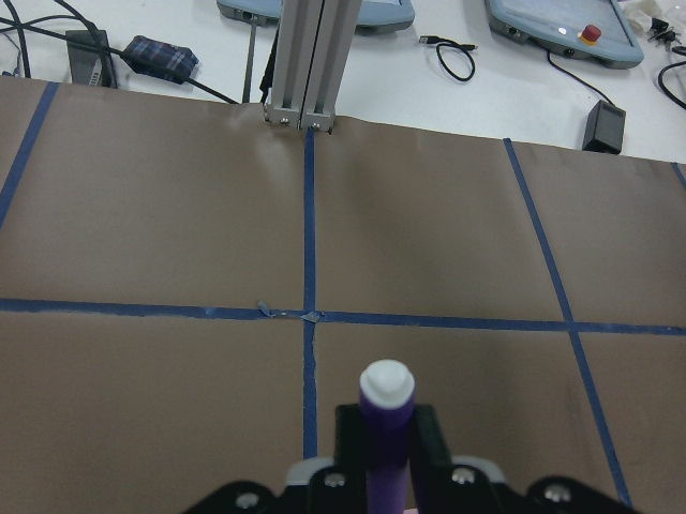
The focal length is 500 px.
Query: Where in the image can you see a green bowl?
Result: not in this picture
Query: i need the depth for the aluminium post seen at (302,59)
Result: approximately 442 millimetres
